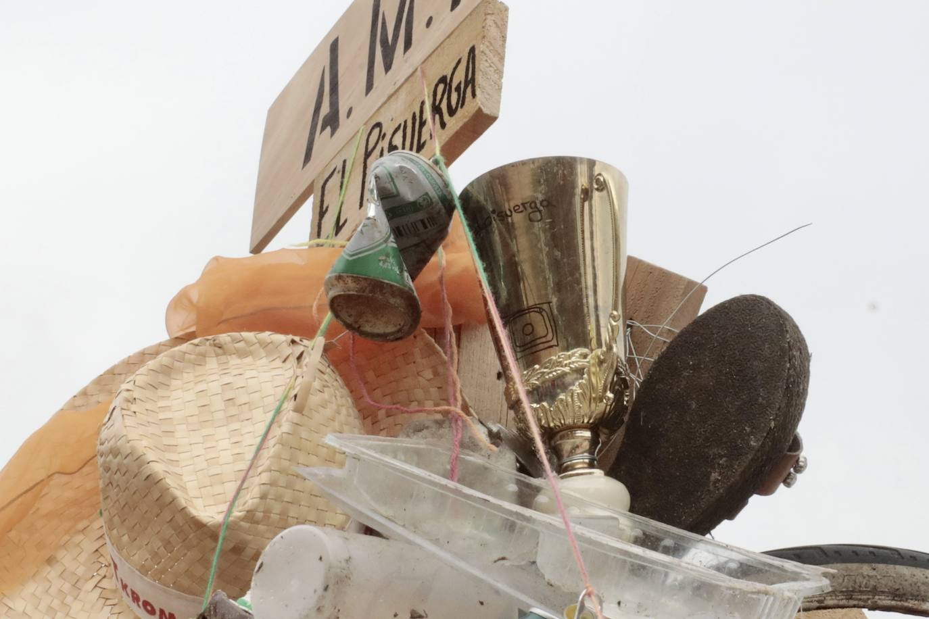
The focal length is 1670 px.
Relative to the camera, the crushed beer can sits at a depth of 103.4 cm.
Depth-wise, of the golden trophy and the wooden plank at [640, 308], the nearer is the golden trophy.
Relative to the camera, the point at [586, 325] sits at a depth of 107.2 cm.
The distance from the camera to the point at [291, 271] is 124.3 cm.
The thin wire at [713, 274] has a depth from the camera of 127.0 cm.
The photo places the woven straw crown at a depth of 114.7 cm.
